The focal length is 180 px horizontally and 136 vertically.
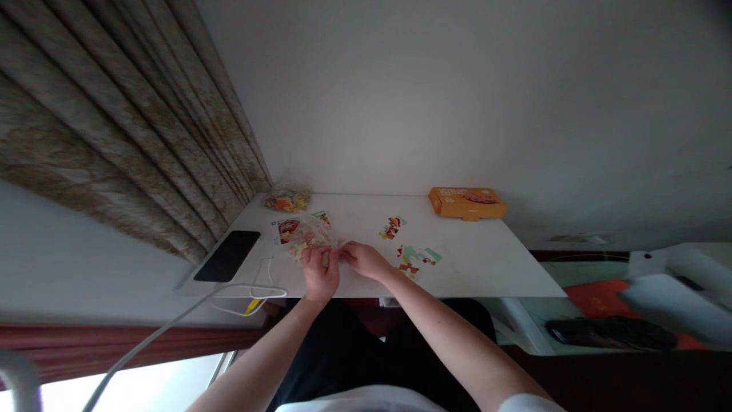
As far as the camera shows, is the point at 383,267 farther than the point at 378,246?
No

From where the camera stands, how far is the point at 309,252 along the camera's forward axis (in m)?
0.36

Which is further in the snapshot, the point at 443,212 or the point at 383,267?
the point at 443,212

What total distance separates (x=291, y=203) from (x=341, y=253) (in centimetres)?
30.3

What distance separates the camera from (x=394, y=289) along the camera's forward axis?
34.3 centimetres

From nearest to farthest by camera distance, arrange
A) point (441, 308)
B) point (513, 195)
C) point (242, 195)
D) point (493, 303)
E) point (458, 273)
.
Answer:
1. point (441, 308)
2. point (458, 273)
3. point (242, 195)
4. point (493, 303)
5. point (513, 195)

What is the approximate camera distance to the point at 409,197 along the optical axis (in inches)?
27.46

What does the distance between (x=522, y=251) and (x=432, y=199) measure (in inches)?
13.12

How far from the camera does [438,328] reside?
29.2 cm

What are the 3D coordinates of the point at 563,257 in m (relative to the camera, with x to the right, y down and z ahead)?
(1.364, 0.453, 1.209)

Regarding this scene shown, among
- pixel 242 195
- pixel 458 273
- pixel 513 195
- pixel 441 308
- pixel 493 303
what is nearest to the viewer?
pixel 441 308

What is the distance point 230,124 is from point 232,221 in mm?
369

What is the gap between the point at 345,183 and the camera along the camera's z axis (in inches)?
25.82

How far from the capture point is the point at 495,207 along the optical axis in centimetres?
61.7

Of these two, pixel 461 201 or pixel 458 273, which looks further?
pixel 461 201

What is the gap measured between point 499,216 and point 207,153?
0.90 m

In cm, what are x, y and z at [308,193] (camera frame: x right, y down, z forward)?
(-20.1, -6.5, 65.9)

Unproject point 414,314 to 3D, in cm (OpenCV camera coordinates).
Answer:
(9.1, 25.6, 31.8)

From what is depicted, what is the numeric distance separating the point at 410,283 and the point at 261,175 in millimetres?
622

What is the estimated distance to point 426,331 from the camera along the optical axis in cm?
30.3

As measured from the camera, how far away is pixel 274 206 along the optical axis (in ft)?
2.02

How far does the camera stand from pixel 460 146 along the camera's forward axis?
2.221 ft

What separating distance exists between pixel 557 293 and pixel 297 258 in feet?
2.10
